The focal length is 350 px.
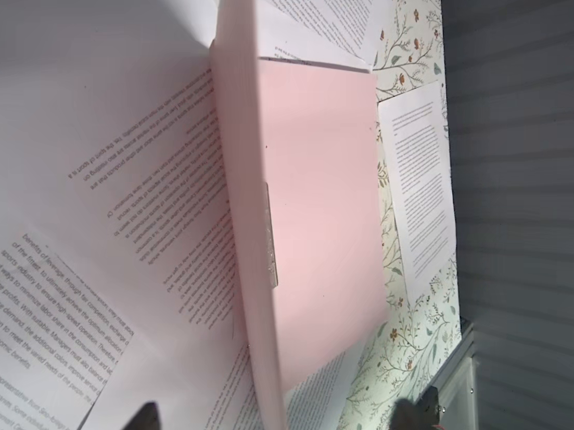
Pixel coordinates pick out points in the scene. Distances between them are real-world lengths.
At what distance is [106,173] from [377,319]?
389 millimetres

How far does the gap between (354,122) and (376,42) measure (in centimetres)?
11.7

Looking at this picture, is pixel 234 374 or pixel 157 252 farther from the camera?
pixel 234 374

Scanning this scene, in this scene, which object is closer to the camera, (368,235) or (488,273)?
(368,235)

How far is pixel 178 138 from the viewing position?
270mm

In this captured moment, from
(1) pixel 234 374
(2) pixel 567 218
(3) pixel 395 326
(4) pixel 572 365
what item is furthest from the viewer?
(4) pixel 572 365

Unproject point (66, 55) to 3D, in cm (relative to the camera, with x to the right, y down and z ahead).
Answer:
(-13.8, -9.3, 21.5)

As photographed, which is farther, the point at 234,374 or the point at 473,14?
the point at 473,14

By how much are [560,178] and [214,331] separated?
0.64m

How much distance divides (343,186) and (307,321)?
154 mm

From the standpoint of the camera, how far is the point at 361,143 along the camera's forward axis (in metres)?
0.45

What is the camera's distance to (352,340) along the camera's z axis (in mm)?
448

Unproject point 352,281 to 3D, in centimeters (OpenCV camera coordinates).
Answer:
(8.1, 7.8, 44.5)

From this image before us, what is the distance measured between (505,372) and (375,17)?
2.325 feet

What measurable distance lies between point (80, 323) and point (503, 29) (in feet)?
2.45

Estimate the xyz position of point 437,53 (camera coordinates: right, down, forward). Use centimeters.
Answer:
(25.5, -25.7, 61.0)

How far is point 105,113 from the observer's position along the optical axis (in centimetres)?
23.2

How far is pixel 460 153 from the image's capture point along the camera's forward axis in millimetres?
719

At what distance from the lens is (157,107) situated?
10.13 inches

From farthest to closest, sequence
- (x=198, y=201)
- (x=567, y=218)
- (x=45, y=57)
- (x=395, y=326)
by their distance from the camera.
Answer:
1. (x=567, y=218)
2. (x=395, y=326)
3. (x=198, y=201)
4. (x=45, y=57)

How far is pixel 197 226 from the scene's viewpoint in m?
0.28

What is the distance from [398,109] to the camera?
0.52m

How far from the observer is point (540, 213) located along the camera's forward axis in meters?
0.65
